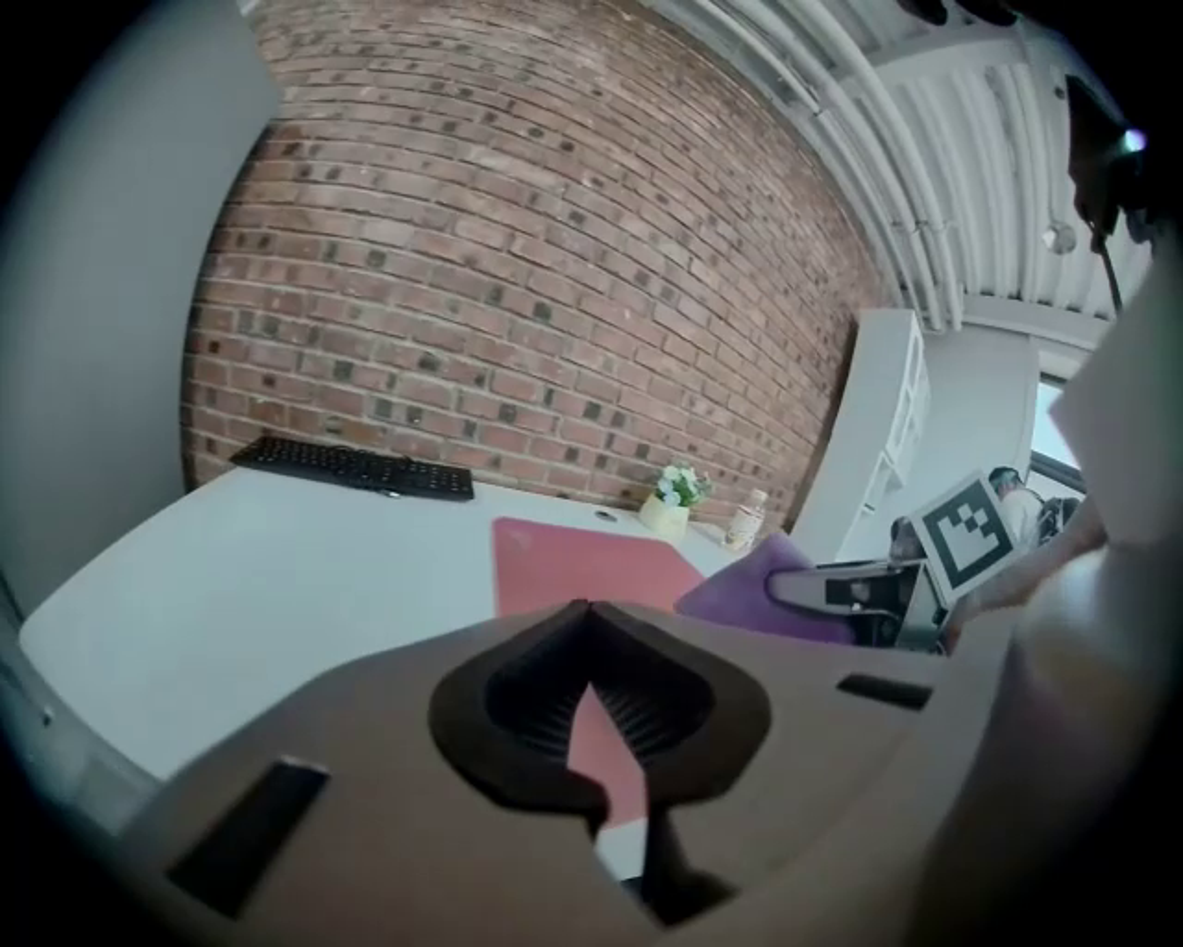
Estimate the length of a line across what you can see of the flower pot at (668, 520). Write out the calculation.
Physical size ≈ 12.5 cm
Edge pixels: (640, 509), (685, 526)
Size in the image = √((685 - 640)² + (526 - 509)²) = 48 px
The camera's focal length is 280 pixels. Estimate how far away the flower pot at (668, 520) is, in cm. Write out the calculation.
Distance from the camera = focal length × physical size / size in the image = 280 × 12.5 / 48 = 72.9 cm
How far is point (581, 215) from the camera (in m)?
0.50
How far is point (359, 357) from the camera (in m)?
0.45
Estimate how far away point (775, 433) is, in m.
0.97
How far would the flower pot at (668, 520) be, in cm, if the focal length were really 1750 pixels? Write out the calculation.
Distance from the camera = focal length × physical size / size in the image = 1750 × 12.5 / 48 = 455.7 cm
